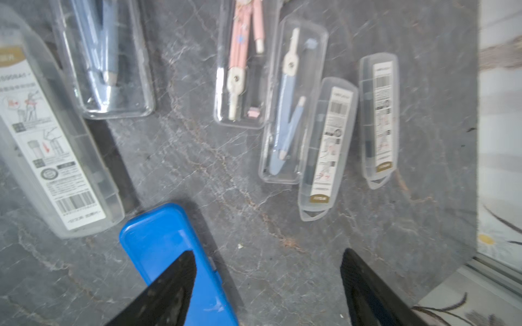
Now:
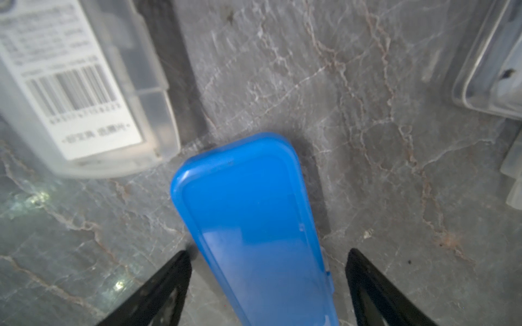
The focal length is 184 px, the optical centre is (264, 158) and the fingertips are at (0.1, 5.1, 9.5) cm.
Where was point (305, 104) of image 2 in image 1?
[189, 186]
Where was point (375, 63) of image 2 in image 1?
[220, 166]
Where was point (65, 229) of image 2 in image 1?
[49, 270]
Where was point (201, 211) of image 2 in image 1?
[136, 246]
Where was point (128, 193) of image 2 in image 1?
[93, 242]
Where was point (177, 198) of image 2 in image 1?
[123, 241]
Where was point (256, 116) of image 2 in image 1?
[165, 194]
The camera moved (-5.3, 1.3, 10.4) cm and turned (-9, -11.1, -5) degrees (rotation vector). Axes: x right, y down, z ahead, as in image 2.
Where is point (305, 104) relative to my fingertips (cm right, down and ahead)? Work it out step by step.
Same point in image 1: (189, 186)
Lens distortion: small
Corrected for the turn = (189, 186) rotated by (9, 11.1, 5) degrees = (228, 151)
Parallax in x = 228 - 305 = -77 px
Pixels from centre = 228 - 264 = -36 px
Depth = (focal length × move right - pixels from centre × move ahead) / parallax = (184 × (-5.3) - (-36) × 10.4) / (-77) = (-975.2 - (-374.4)) / (-77) = -600.8 / (-77) = 7.8 cm
Right of the camera = (x - centre x) × depth / focal length = (305 - 264) × 7.8 / 184 = 1.7 cm
Down from the camera = (y - centre y) × depth / focal length = (104 - 158) × 7.8 / 184 = -2.3 cm
From the fingertips = (right, down, depth) - fingertips = (1.7, -2.3, 7.8) - (0.1, 5.1, 9.5) = (1.6, -7.4, -1.7) cm
Between the fingers? no
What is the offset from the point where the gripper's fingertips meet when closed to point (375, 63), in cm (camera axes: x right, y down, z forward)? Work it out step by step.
Same point in image 1: (220, 166)
Lens distortion: small
Corrected for the turn = (220, 166) rotated by (9, 11.1, 5) degrees = (257, 135)
Parallax in x = 257 - 375 = -118 px
Pixels from centre = 257 - 264 = -7 px
Depth = (focal length × move right - pixels from centre × move ahead) / parallax = (184 × (-5.3) - (-7) × 10.4) / (-118) = (-975.2 - (-72.8)) / (-118) = -902.4 / (-118) = 7.6 cm
Right of the camera ≈ 4.6 cm
Down from the camera ≈ -3.7 cm
From the fingertips = (right, down, depth) - fingertips = (4.6, -3.7, 7.6) - (0.1, 5.1, 9.5) = (4.5, -8.8, -1.9) cm
Between the fingers? no
